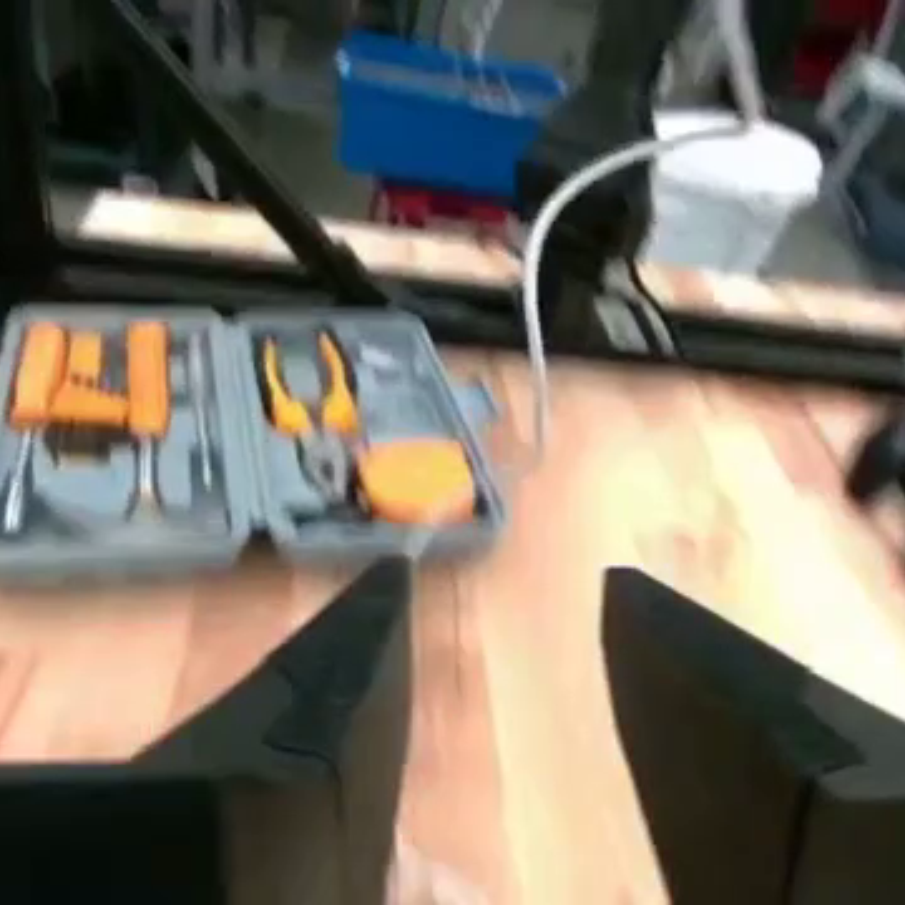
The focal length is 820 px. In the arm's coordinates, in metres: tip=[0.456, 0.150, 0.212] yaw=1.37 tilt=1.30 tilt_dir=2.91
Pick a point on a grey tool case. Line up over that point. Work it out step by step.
Grey tool case: pixel (94, 536)
Going straight down, the gripper lands: below the picture
Offset right in the picture ~ -0.141 m
Offset up in the picture ~ 0.192 m
Picture right, in the arm's axes = (cos(yaw), sin(yaw)) = (cos(1.37), sin(1.37)) = (0.199, 0.980)
Picture up, in the arm's axes = (-sin(yaw), cos(yaw)) = (-0.980, 0.199)
Move = offset right * picture right + offset up * picture up = -0.141 * (0.199, 0.980) + 0.192 * (-0.980, 0.199) = (-0.216, -0.100) m
Goal = tip + move = (0.456, 0.150) + (-0.216, -0.100) = (0.240, 0.050) m
Distance to move = sqrt((-0.216)**2 + (-0.100)**2) = 0.238 m
Lined up before moving (within 0.02 m)? 0.238 >= 0.02, so no
